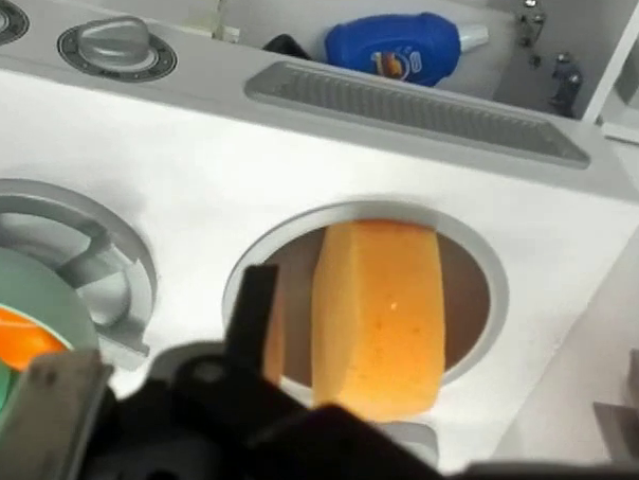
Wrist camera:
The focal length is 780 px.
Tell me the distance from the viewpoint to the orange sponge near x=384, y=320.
38cm

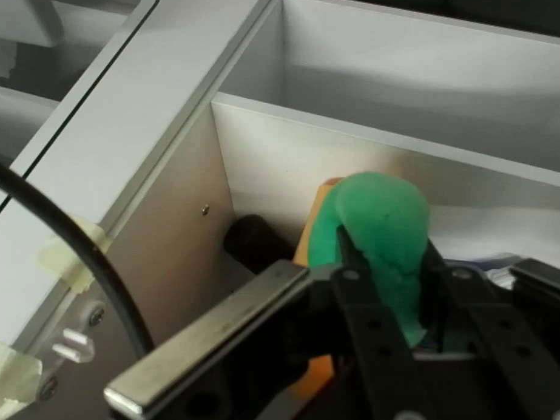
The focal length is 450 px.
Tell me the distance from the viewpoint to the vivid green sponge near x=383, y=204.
16cm

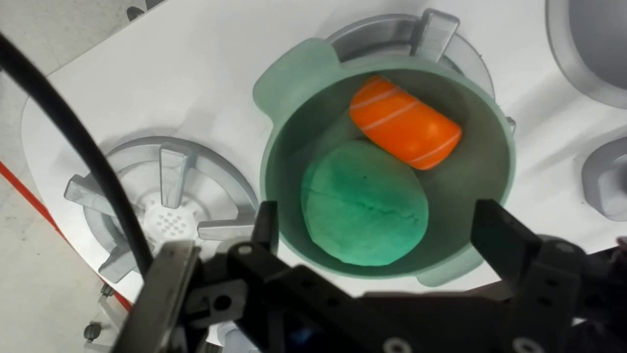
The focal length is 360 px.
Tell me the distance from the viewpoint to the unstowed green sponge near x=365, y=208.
16cm

